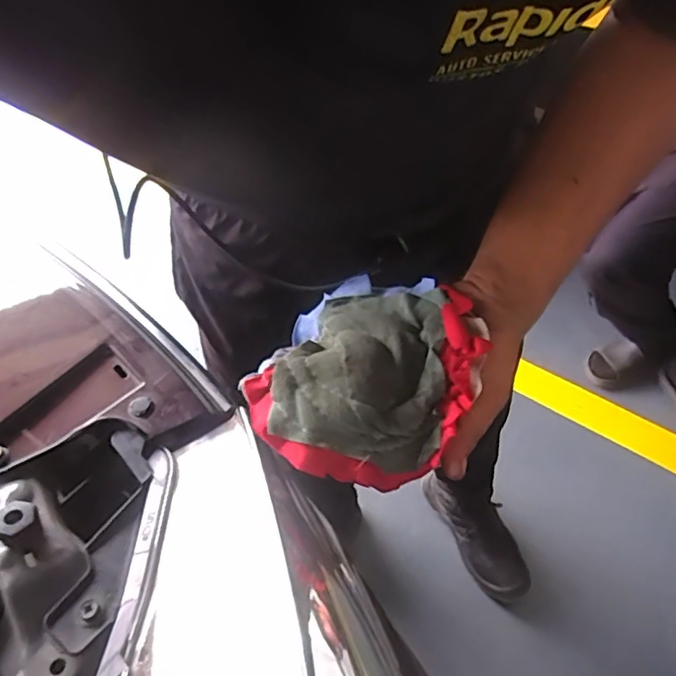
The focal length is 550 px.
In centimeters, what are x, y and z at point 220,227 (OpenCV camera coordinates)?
(-11.1, -10.4, 52.6)

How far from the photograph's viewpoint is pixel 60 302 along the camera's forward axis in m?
0.44

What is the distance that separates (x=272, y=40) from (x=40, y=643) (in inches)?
18.03

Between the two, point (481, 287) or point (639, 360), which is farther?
point (639, 360)

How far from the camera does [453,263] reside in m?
0.50

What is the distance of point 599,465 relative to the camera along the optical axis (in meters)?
1.31

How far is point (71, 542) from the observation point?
33.1cm

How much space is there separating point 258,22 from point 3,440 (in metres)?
0.37

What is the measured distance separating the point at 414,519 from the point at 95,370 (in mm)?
898

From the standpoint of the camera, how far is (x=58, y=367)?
1.324ft

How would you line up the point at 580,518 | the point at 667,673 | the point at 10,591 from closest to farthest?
the point at 10,591
the point at 667,673
the point at 580,518

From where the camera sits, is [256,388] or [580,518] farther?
[580,518]

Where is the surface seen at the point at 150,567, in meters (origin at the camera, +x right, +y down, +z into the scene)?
(-0.103, 0.126, 0.305)

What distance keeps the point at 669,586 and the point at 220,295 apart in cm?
114.5

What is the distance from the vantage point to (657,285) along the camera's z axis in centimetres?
117.1

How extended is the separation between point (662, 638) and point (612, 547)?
0.19 m

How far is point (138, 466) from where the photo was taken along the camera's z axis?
35.7cm

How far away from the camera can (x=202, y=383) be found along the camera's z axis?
16.04 inches

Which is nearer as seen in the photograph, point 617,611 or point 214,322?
point 214,322

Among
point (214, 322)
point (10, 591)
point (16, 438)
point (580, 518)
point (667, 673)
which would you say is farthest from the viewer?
point (580, 518)

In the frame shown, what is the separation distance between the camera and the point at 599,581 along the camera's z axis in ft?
3.93

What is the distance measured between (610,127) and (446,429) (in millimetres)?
227

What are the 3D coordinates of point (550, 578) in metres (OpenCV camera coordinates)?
(0.468, 0.530, 1.219)
